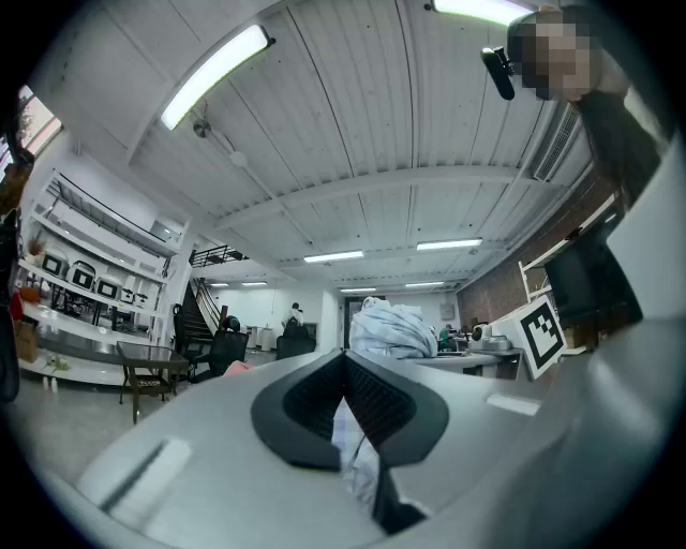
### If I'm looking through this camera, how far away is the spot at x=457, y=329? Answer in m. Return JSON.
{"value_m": 4.49}

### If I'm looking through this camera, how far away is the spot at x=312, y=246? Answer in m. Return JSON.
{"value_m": 3.65}

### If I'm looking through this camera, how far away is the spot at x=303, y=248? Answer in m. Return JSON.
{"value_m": 3.75}

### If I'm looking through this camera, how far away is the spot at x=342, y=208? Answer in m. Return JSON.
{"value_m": 2.51}

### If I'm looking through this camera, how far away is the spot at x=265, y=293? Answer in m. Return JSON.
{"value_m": 5.09}

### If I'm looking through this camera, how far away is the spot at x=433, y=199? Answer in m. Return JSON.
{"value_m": 2.18}

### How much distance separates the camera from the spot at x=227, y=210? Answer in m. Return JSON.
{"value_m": 2.46}

